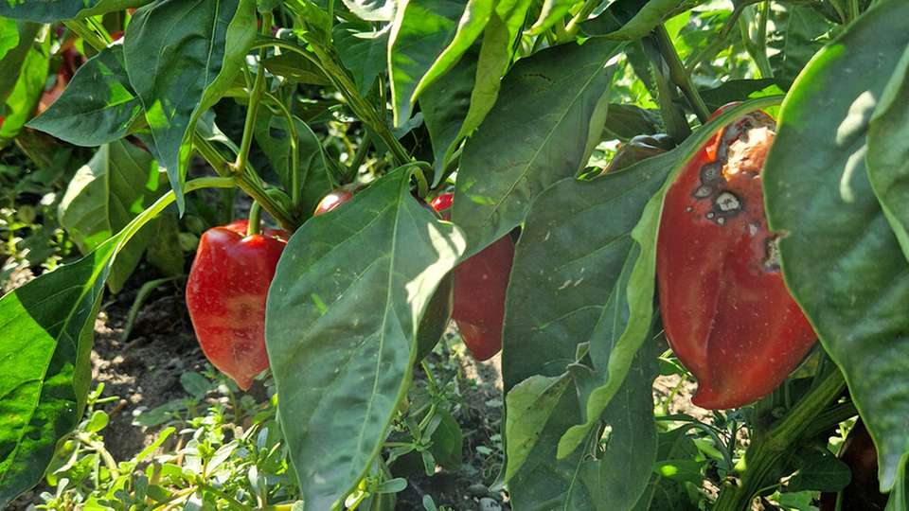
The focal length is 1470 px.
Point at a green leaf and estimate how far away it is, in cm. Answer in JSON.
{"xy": [629, 278], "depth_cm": 48.9}
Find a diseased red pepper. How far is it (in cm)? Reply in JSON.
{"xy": [728, 273], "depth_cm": 54.4}
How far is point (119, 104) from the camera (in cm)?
60.2
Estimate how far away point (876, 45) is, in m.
0.450
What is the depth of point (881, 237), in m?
0.444
